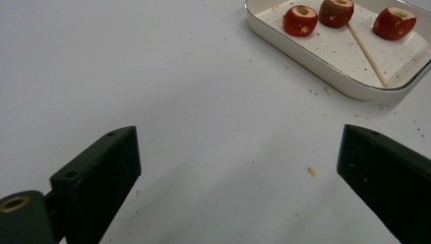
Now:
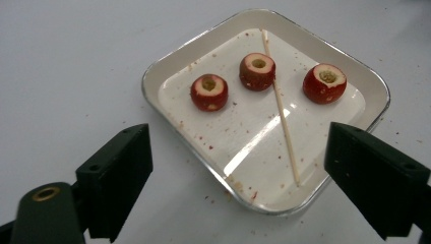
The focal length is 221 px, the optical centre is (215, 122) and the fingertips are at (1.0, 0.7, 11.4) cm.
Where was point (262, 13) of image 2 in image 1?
out of view
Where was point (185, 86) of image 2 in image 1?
[272, 20]
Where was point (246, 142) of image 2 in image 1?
[335, 58]
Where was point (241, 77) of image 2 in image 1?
[324, 13]
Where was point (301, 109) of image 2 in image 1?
[374, 41]
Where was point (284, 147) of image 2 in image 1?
[367, 64]
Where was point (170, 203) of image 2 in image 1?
[280, 92]
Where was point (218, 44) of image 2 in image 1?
out of view
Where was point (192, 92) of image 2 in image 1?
[289, 15]
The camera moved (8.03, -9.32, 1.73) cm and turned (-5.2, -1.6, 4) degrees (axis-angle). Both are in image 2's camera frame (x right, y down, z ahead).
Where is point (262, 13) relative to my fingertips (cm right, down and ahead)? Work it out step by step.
Same point in image 1: out of view, so can't triangulate
Estimated depth: about 21.6 cm
Right of the camera = (x - centre x) * depth / focal length = (262 - 215) * 21.6 / 221 = 4.6 cm
Down from the camera = (y - centre y) * depth / focal length = (13 - 122) * 21.6 / 221 = -10.7 cm
Offset = (right, down, depth) - fingertips = (4.6, -10.7, 21.6) - (1.0, 0.7, 11.4) = (3.6, -11.4, 10.2) cm
Between the fingers? no
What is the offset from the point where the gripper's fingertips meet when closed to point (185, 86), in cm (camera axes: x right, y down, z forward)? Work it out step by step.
Same point in image 1: (272, 20)
Lens distortion: small
Without the rotation = (272, 20) rotated by (5.2, 1.6, -4) degrees = (273, -11)
Parallax in y = -11 - 86 = -97 px
Pixels from centre = -11 - 122 = -133 px
Depth = (focal length * move down - pixels from centre * move ahead) / parallax = (221 * (-9.32) - (-133) * 1.73) / (-97) = (-2059.72 - (-230.09)) / (-97) = -1829.63 / (-97) = 18.9 cm
Right of the camera = (x - centre x) * depth / focal length = (185 - 215) * 18.9 / 221 = -2.6 cm
Down from the camera = (y - centre y) * depth / focal length = (86 - 122) * 18.9 / 221 = -3.1 cm
Offset = (right, down, depth) - fingertips = (-2.6, -3.1, 18.9) - (1.0, 0.7, 11.4) = (-3.6, -3.8, 7.5) cm
Between the fingers? no
